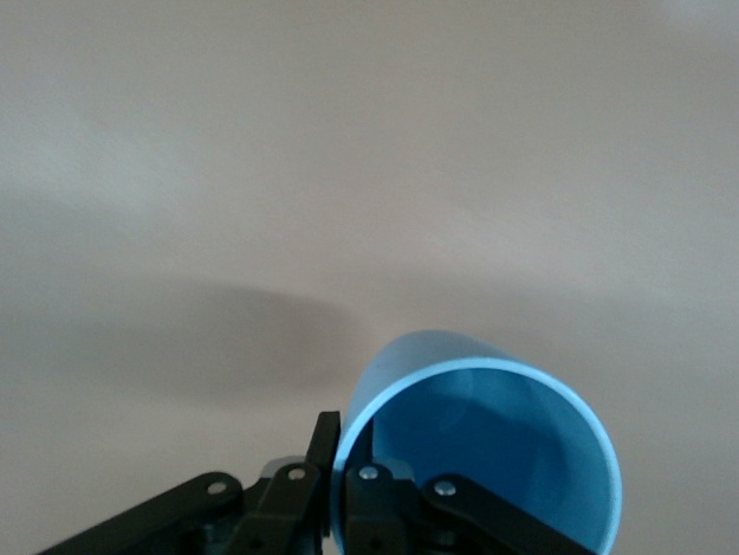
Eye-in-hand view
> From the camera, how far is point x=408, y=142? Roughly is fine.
About 11 inches.
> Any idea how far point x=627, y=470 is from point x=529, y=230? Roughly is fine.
About 8 inches.
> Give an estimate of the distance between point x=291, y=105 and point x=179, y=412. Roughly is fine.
About 8 inches.
